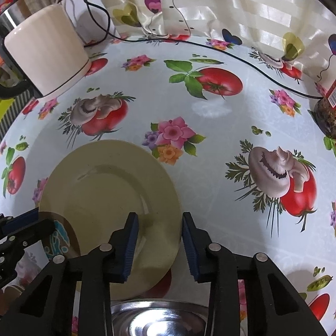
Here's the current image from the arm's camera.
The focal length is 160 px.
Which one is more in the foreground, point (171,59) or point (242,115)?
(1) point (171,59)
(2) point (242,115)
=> 2
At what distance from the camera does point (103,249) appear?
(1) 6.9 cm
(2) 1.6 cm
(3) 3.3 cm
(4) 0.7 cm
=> 1
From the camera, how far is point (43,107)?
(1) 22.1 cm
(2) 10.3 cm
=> 1
